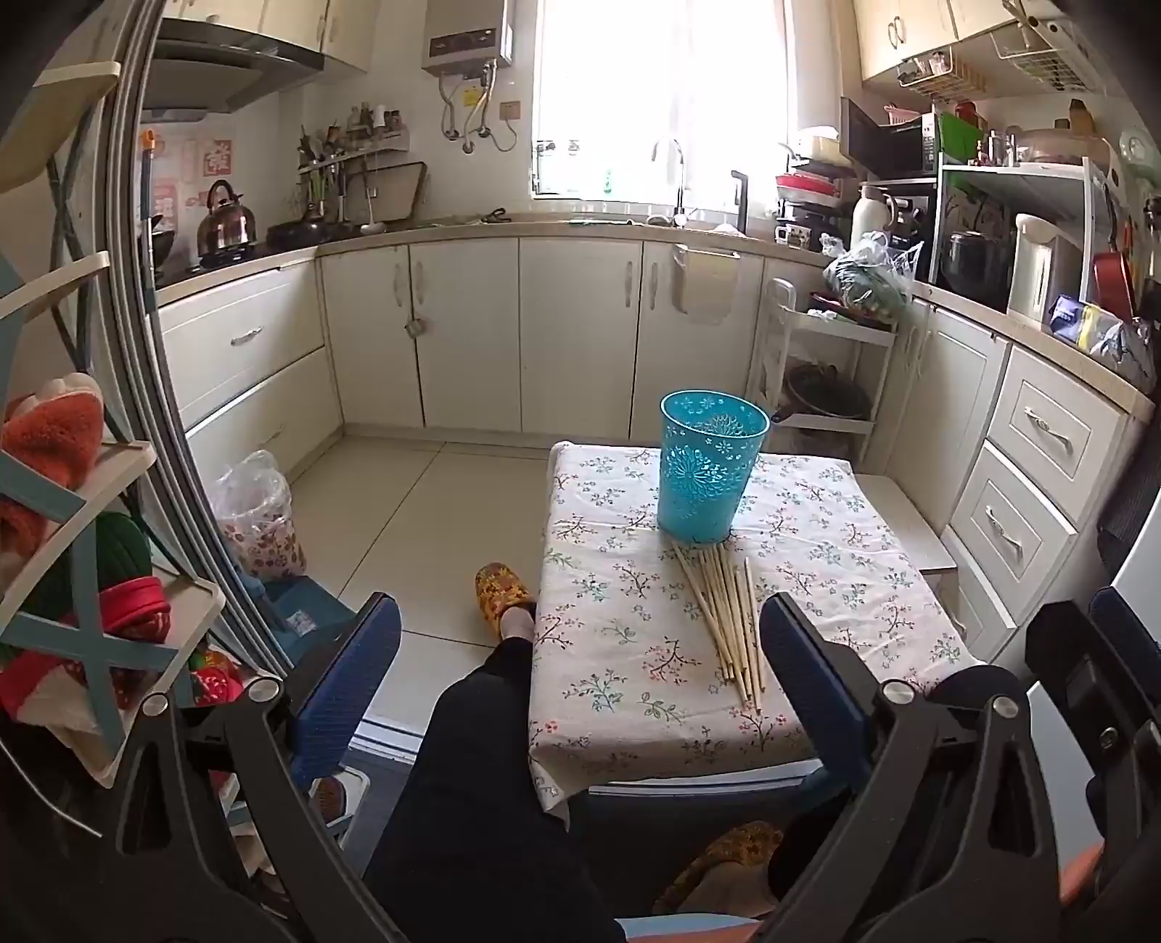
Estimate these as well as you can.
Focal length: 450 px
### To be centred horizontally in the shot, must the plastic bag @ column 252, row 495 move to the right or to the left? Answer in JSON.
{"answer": "right"}

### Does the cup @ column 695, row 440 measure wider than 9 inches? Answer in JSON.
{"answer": false}

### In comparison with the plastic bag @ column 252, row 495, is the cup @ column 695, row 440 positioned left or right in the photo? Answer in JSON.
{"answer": "right"}

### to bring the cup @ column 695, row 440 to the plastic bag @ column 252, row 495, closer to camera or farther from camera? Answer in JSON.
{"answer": "farther"}

